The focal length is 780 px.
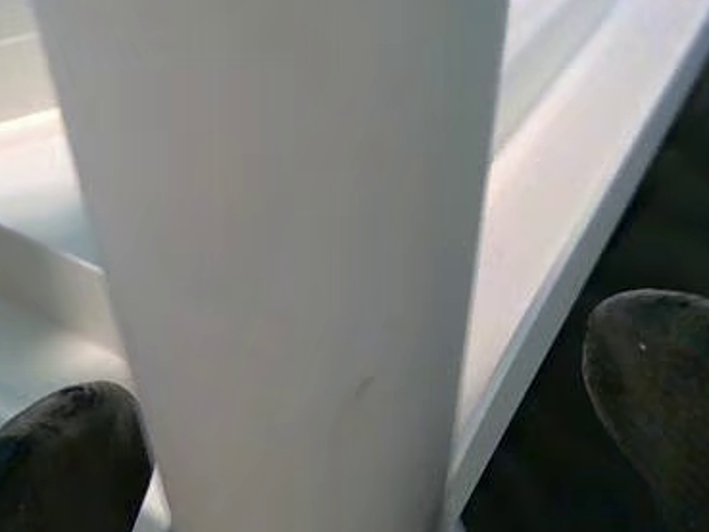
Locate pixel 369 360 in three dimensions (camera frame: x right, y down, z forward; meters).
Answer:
(0.001, 0.009, 0.071)

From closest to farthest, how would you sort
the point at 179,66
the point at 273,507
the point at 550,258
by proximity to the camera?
the point at 179,66
the point at 273,507
the point at 550,258

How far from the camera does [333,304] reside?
0.066 m

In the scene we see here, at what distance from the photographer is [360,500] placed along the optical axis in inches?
3.20

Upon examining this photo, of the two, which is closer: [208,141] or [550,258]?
[208,141]

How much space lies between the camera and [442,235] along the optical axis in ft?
0.224

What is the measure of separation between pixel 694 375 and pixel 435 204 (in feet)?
0.121

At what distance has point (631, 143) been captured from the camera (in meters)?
0.223

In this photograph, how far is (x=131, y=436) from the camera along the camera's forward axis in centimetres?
8.2

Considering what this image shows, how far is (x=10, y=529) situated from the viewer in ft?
0.209

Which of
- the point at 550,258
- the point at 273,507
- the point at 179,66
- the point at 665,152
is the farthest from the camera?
the point at 665,152

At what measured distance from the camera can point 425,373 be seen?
7.9 centimetres

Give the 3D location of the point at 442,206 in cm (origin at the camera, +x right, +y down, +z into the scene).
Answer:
(0.7, -0.5, 6.6)

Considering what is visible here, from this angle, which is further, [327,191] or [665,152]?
[665,152]

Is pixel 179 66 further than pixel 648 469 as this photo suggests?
No

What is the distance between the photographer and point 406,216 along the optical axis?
0.207 ft

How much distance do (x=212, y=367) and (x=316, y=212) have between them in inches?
0.83

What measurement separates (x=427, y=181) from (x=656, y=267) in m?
0.179

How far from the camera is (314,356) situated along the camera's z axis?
6.9 centimetres

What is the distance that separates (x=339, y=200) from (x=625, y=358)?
4.9cm

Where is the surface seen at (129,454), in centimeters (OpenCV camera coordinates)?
(-2.4, 2.0, 8.1)

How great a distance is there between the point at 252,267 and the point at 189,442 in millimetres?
26

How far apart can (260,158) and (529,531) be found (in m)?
0.109
